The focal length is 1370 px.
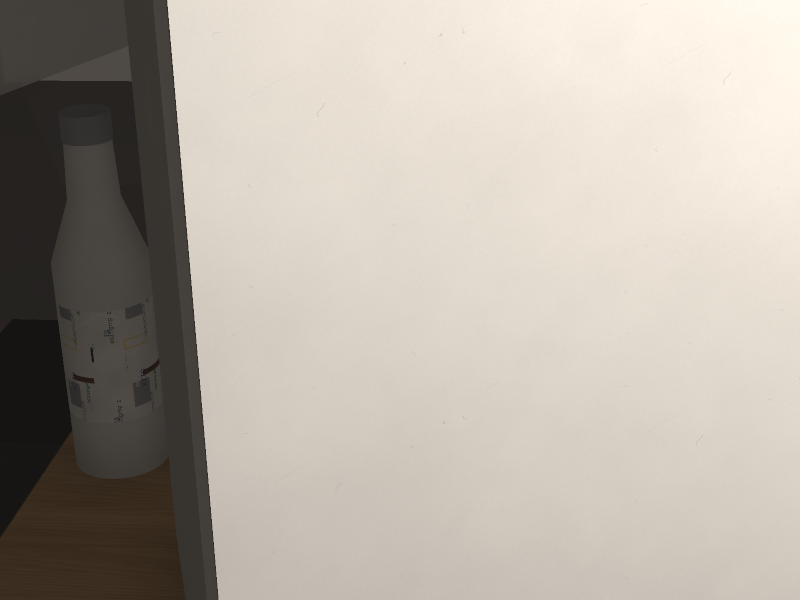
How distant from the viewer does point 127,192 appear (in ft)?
13.906

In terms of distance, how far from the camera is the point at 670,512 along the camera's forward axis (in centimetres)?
46.8

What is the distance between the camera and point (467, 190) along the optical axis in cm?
40.6

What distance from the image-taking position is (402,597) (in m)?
0.457

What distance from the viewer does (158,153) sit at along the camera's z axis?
447 mm

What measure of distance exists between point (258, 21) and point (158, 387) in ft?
1.719

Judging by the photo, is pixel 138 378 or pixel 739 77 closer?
pixel 739 77

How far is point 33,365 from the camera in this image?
248.9 centimetres

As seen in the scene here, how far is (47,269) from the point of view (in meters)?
3.660

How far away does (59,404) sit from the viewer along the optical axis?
2.346 metres

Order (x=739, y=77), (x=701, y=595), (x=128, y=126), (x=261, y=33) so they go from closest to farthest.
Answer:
(x=261, y=33) → (x=739, y=77) → (x=701, y=595) → (x=128, y=126)

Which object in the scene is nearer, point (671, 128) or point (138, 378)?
point (671, 128)

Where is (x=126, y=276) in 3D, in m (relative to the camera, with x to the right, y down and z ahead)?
(-0.164, -0.014, 0.821)

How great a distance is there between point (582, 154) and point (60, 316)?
1.654ft

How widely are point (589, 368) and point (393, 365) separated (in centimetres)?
6.5

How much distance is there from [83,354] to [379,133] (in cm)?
48.7

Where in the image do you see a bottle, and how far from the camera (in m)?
(105,309), 0.822 m

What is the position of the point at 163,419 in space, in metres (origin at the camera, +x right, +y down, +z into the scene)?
(-0.152, 0.077, 0.879)
